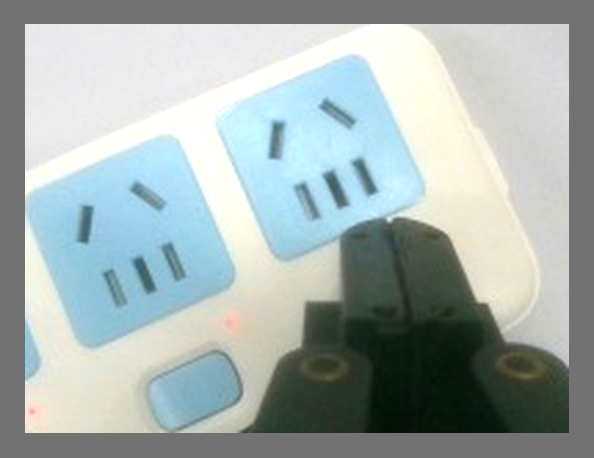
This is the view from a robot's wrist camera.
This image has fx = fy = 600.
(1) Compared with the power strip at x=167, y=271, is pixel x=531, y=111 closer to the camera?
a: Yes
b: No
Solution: b
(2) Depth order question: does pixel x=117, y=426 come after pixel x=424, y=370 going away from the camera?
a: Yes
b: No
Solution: a
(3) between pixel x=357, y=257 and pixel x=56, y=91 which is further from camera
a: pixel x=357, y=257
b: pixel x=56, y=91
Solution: b
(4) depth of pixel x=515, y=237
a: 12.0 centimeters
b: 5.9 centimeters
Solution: a
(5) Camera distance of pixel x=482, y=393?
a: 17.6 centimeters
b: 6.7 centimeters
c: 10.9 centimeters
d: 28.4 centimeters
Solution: b
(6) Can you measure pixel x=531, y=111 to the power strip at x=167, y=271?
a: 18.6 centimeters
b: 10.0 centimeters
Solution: b
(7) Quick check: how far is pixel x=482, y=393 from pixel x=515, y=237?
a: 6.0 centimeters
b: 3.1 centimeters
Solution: a
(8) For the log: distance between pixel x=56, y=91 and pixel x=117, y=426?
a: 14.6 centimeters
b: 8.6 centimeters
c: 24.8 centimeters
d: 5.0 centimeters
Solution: b
